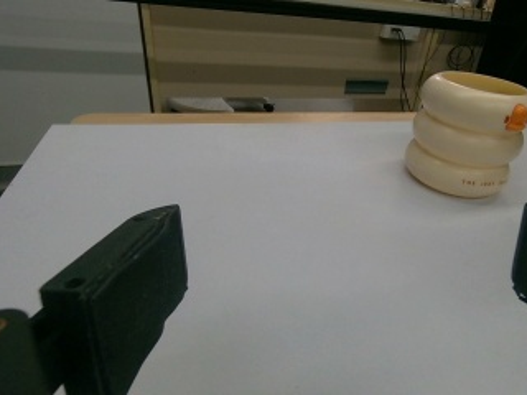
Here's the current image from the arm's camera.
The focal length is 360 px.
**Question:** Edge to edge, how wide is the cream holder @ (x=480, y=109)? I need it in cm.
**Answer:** 9.6 centimetres

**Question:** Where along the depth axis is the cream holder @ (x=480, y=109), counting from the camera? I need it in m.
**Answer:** 0.292 metres

